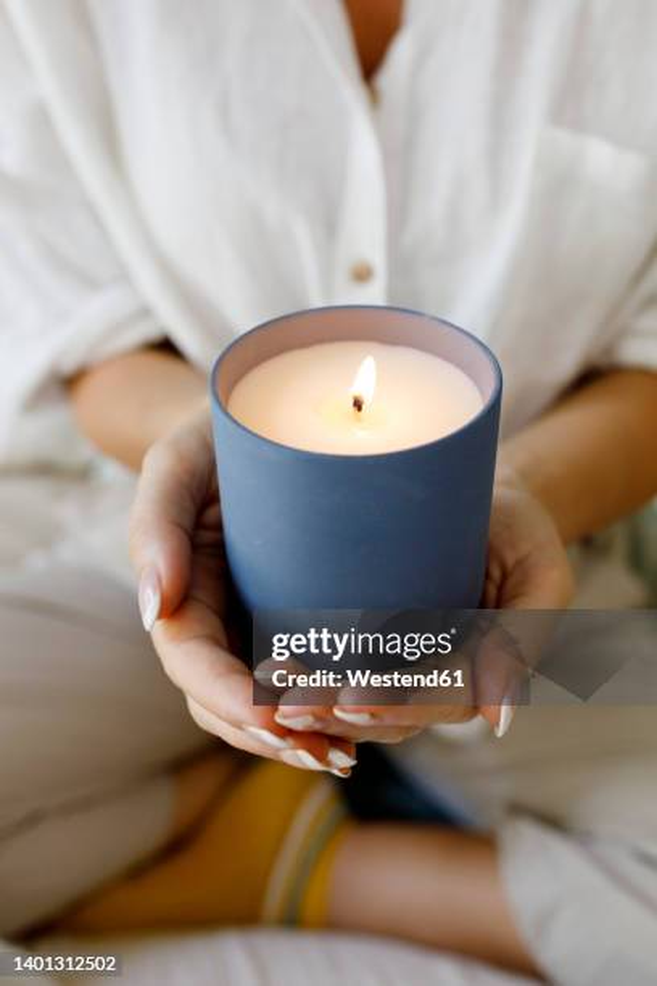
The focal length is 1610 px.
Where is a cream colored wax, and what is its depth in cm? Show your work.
Pixel: (355, 397)
Opposite edges: (229, 400), (480, 397)
Apparent span = sqrt((480 - 229)**2 + (400 - 397)**2) = 251 px
Real span ~ 7.6 cm
Depth = focal length * real span / apparent span = 1610 * 7.6 / 251 = 48.7 cm
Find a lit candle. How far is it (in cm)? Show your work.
Pixel: (356, 461)
Opposite edges: (356, 306), (356, 606)
Apparent span = 606 - 306 = 300 px
Real span ~ 8.8 cm
Depth = focal length * real span / apparent span = 1610 * 8.8 / 300 = 47.2 cm
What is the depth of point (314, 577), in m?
0.47
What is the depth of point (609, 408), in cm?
70.1
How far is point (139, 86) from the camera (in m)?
0.71
